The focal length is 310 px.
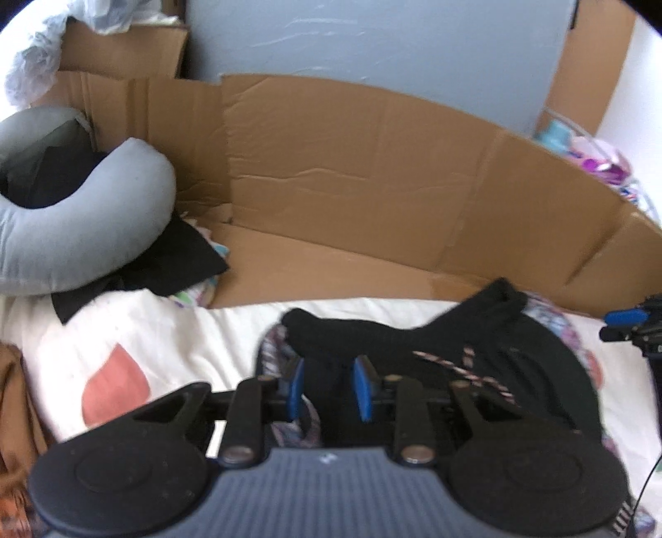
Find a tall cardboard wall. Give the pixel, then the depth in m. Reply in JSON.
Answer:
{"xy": [372, 165], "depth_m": 0.319}

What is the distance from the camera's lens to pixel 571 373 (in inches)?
10.60

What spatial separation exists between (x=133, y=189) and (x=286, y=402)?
0.27 metres

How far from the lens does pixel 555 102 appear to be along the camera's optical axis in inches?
15.26

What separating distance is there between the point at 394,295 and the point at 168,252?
10.94 inches

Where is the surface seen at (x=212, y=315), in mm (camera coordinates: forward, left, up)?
(290, 117, -23)

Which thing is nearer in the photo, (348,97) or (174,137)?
(348,97)

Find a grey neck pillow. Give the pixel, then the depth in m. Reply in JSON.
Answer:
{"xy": [83, 231], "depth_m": 0.199}

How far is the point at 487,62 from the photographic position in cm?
22.3

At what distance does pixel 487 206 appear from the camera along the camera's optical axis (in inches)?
12.49

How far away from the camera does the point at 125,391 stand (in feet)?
0.67

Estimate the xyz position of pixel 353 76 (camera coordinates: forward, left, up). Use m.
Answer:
(0.263, -0.027, 0.229)

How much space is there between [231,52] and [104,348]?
13.08 inches

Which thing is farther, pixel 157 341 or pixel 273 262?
pixel 273 262

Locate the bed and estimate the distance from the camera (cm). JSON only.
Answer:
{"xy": [165, 331], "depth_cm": 23.8}

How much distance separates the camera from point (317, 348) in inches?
10.44

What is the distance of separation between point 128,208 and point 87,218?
43 mm

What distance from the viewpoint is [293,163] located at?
33.8 centimetres

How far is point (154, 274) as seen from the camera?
0.907 feet

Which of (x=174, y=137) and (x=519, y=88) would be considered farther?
(x=174, y=137)
